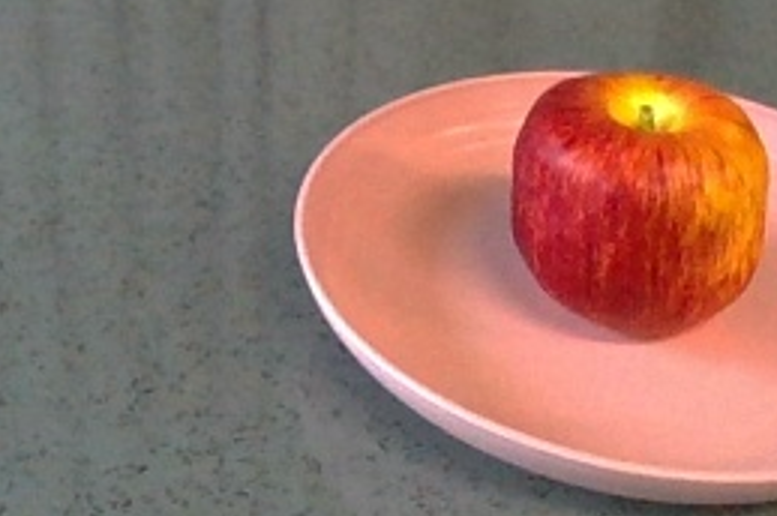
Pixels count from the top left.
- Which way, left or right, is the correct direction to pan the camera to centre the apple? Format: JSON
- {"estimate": "right"}
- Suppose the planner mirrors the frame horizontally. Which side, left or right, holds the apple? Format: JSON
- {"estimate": "left"}
